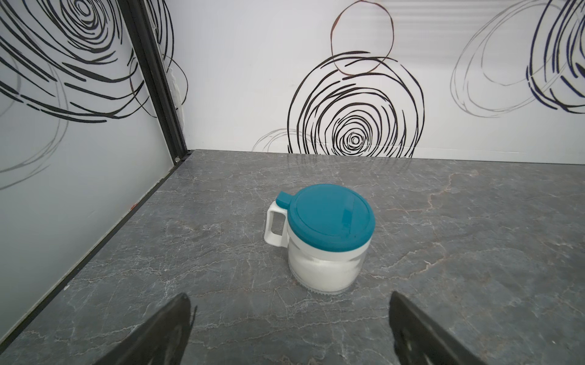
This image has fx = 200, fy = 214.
Width across the teal lid, please.
Options: 6 inches | 11 inches | 3 inches
3 inches

Please report the distance between the lens and the teal lid.
Options: 5 inches | 16 inches | 8 inches | 11 inches
8 inches

Please compute the straight-line distance between the white mug at pixel (323, 268) and the tabletop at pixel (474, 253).
Options: 5 inches | 3 inches | 8 inches | 2 inches
8 inches

